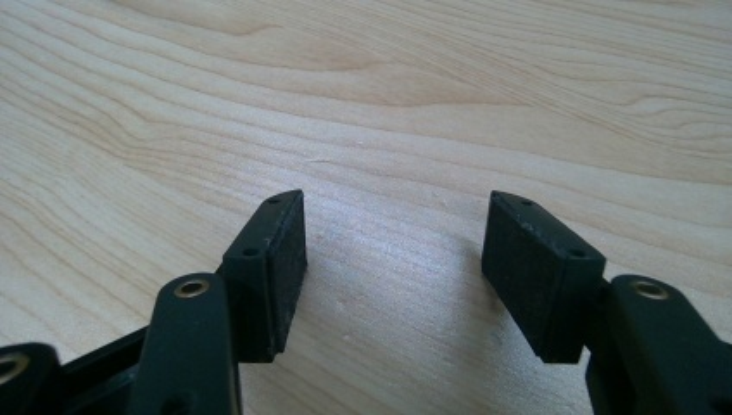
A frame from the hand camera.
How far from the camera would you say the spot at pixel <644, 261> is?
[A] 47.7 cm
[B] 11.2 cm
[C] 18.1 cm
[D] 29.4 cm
B

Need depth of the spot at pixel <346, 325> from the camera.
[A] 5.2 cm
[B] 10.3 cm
B

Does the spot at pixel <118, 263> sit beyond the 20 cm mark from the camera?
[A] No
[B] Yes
A

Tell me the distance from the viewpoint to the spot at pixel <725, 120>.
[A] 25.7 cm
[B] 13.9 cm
B

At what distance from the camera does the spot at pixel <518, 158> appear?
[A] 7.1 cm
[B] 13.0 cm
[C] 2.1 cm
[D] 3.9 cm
B

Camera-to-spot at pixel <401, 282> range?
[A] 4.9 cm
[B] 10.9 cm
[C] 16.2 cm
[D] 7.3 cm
B

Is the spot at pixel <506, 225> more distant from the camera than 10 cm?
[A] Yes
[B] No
B

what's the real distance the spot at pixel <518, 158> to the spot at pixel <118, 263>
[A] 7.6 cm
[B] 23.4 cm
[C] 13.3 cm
C

